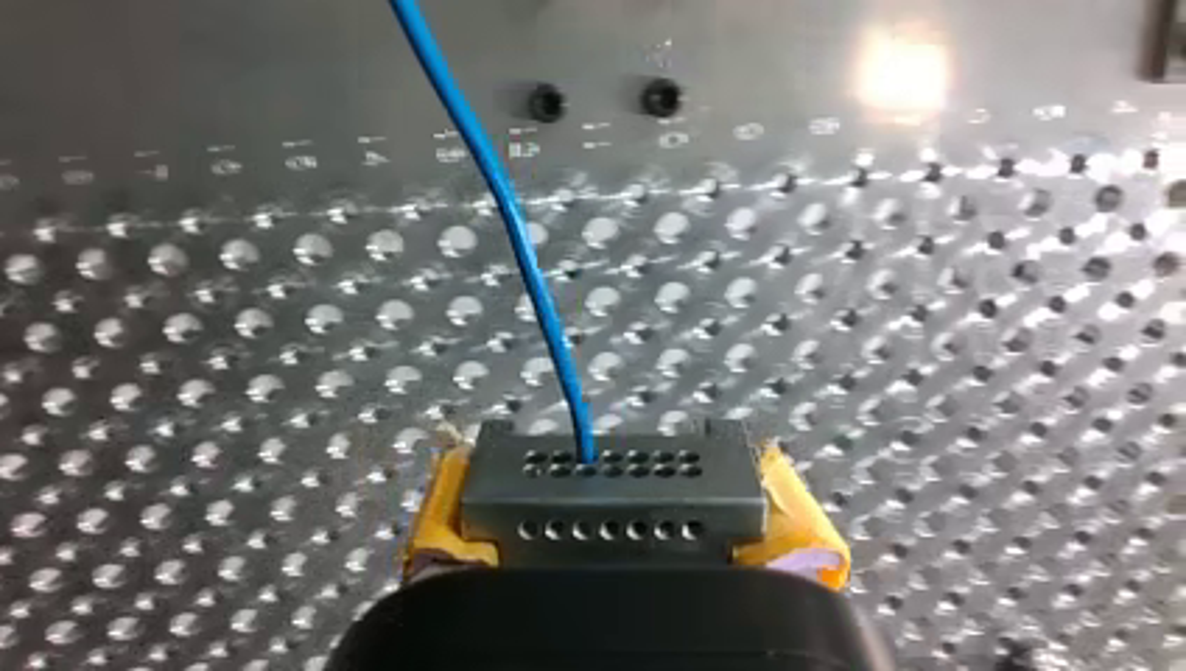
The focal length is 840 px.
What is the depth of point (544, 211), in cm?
23.2
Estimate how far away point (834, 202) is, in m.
0.233
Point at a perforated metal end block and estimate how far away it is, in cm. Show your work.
Position in the image: (664, 504)
Endpoints: (462, 493), (762, 493)
Size in the image = 762 − 462 = 300 px
Physical size ≈ 4.0 cm
Depth = focal length × physical size / size in the image = 840 × 4.0 / 300 = 11.2 cm
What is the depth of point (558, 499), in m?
0.111
